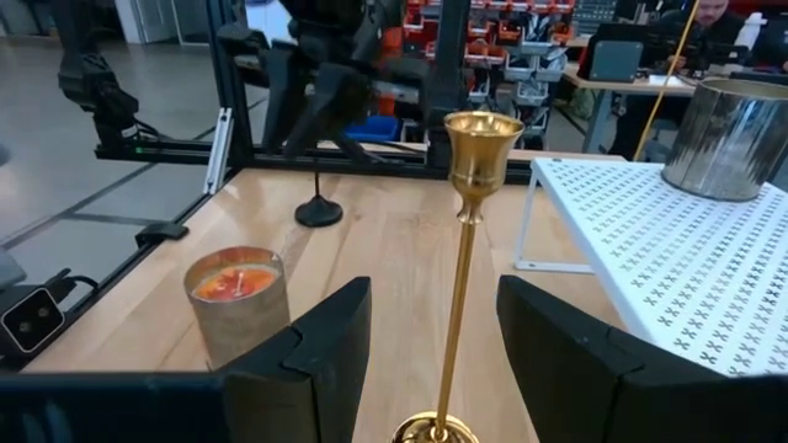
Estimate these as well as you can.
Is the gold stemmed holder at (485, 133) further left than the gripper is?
no
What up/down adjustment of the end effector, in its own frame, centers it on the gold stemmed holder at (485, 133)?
up by 3.4 cm
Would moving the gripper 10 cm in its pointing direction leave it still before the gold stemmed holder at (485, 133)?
no
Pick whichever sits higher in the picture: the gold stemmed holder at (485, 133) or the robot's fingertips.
the gold stemmed holder at (485, 133)
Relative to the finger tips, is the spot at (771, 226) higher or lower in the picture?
higher
